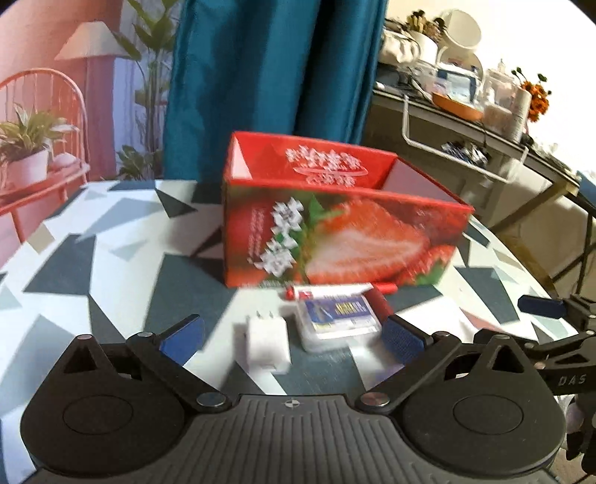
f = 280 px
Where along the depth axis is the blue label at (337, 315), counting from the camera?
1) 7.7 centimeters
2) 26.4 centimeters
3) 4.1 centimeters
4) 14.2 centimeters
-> 2
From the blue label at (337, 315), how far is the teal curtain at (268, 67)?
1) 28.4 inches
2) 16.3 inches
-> 2
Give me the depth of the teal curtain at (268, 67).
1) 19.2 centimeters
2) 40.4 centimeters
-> 2
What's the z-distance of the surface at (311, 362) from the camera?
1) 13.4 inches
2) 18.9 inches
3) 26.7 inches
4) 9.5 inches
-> 4
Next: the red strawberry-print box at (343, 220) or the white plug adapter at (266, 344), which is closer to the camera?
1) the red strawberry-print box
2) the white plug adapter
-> 2
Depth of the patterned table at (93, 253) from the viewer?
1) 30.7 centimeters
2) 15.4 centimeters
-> 1
